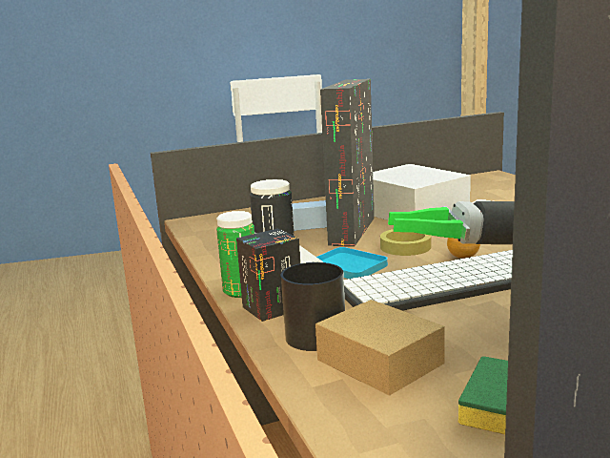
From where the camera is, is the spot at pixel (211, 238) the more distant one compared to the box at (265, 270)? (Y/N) Y
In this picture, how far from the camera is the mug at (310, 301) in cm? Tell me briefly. About 86.8 cm.
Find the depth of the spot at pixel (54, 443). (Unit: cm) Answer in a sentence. Its depth is about 179.2 cm.
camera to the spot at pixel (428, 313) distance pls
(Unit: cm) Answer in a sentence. I'd estimate 98.5 cm.
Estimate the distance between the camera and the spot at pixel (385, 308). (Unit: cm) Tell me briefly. Close to 88.0 cm.
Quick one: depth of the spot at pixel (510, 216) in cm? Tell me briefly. Close to 88.5 cm.
